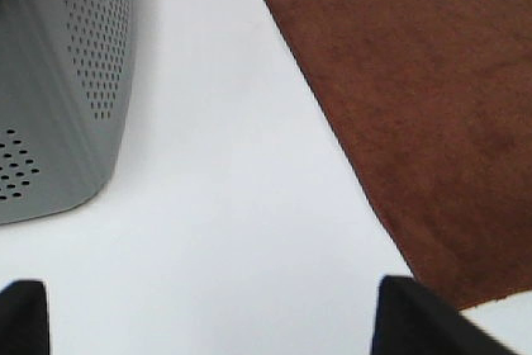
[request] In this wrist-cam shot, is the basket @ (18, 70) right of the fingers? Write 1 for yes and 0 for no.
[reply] 0
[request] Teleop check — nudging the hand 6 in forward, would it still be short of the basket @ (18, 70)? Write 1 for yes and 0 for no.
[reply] 1
